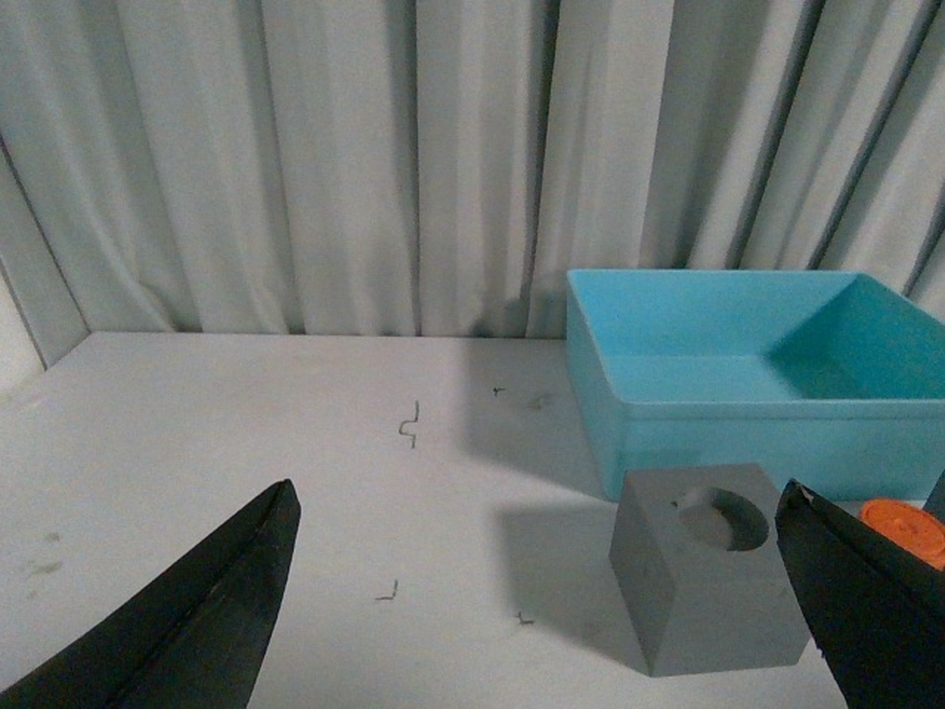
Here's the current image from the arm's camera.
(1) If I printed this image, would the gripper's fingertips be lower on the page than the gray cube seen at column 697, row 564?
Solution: No
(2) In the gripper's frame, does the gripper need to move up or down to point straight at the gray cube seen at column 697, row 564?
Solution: Down
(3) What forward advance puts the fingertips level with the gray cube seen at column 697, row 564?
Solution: Around 5.4 in
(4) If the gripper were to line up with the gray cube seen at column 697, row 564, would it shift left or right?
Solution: Right
